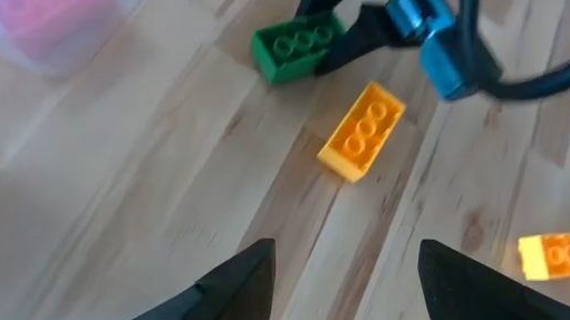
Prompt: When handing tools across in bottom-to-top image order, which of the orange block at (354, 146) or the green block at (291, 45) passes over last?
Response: the green block

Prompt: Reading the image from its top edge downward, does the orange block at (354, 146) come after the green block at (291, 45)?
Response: yes

